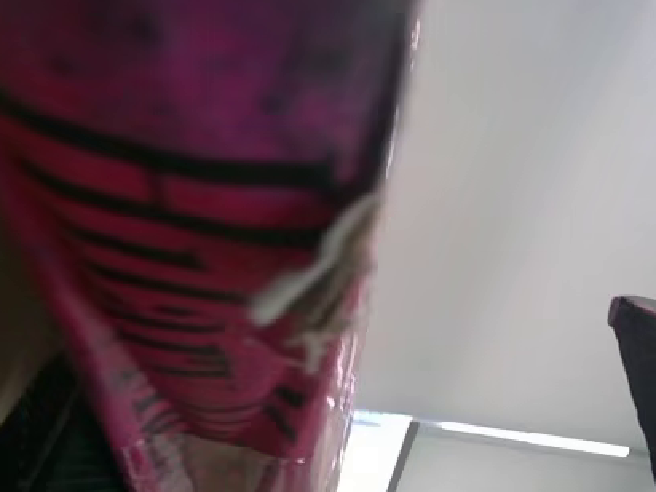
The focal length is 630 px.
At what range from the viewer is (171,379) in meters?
0.061

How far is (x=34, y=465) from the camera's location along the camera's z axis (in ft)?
0.197

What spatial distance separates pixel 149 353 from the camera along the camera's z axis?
2.36 inches

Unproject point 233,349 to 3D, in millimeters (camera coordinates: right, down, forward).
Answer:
(-9, 10, 59)

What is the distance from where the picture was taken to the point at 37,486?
5.9cm

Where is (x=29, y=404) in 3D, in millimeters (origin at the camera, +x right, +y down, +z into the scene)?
(-32, 17, 66)

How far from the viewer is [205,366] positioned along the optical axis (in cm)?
6.0

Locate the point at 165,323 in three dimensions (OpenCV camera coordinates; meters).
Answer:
(-0.015, 0.007, 0.058)

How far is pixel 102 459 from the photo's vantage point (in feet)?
0.223

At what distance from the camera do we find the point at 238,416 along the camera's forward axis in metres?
0.064

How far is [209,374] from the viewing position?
0.199 ft

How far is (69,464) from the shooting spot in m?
0.063
